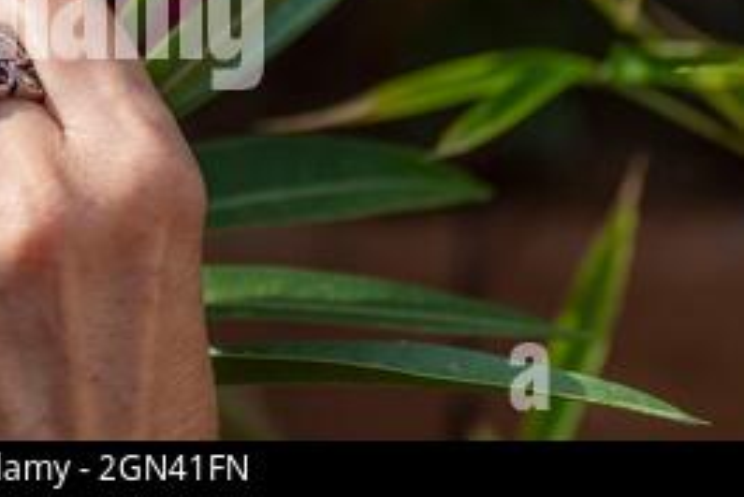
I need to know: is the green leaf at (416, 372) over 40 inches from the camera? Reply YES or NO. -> NO.
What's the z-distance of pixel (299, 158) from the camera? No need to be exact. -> 31 inches.
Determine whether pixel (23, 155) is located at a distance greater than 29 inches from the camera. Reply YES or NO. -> NO.
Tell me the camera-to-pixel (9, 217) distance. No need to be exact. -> 23 inches.
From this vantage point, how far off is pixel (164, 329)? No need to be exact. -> 23 inches.
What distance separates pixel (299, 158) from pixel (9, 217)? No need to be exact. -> 8 inches.
